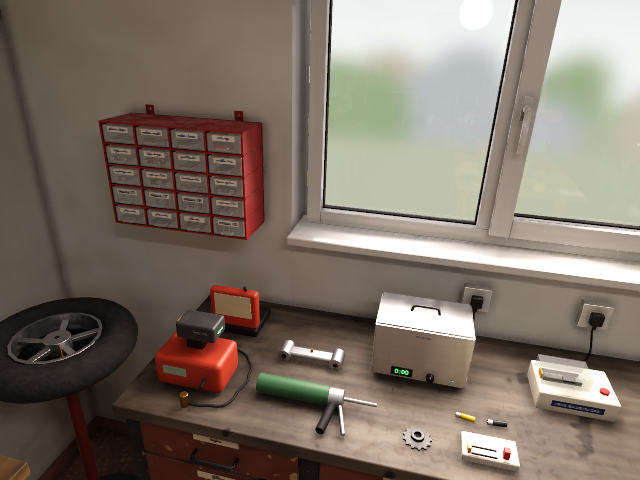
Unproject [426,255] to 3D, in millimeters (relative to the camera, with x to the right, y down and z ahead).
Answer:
(331, 48, 1412)

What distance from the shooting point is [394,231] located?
61.35 inches

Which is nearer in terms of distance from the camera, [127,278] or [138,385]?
[138,385]

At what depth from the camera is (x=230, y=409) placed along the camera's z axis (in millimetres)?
1209

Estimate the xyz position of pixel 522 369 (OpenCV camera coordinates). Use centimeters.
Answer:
(61.9, 39.6, 139.1)

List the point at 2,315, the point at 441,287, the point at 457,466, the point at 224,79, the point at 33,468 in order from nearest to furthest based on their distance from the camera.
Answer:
the point at 457,466 → the point at 224,79 → the point at 441,287 → the point at 2,315 → the point at 33,468

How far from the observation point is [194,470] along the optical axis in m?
1.280

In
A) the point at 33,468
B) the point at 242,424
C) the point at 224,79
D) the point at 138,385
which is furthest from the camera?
the point at 33,468

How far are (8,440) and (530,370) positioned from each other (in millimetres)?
1880

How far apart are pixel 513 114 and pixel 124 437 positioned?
217.3 cm

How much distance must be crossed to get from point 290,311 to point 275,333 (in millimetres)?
140

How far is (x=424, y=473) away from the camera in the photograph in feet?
3.447

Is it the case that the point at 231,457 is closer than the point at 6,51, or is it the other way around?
the point at 231,457

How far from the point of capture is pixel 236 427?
115.6 cm

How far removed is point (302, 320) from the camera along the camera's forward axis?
1.591 m

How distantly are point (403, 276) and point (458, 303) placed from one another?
21.6 centimetres

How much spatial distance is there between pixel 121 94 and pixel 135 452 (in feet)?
3.672

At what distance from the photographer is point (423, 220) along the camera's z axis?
60.56 inches

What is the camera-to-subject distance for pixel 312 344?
1471 millimetres

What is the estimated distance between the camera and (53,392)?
1267 millimetres

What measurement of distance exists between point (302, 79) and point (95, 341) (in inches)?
41.73

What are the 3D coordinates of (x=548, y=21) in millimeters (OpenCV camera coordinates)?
(601, -575, 1197)

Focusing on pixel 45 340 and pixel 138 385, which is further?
pixel 45 340
